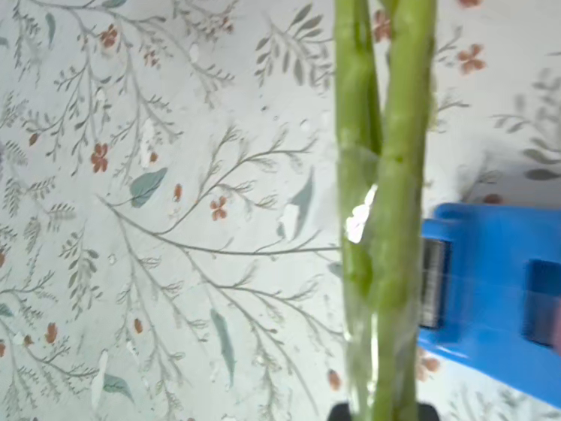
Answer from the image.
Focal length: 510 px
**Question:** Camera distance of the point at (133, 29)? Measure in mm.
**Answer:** 339

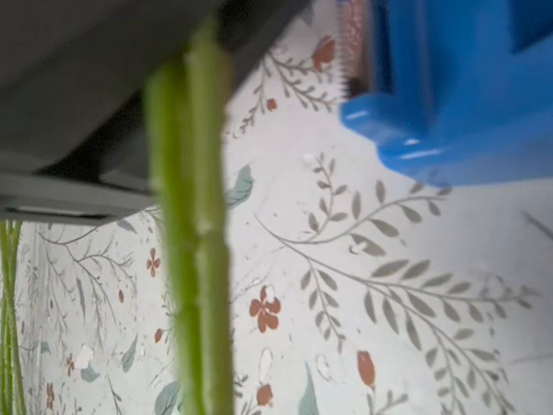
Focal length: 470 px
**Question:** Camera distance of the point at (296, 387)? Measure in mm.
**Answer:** 173

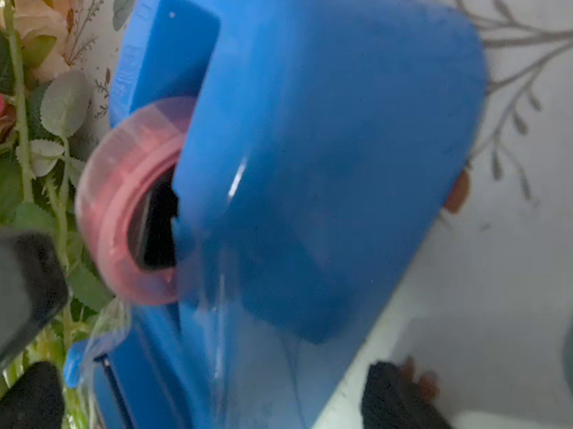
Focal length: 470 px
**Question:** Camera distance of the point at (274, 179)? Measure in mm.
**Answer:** 73

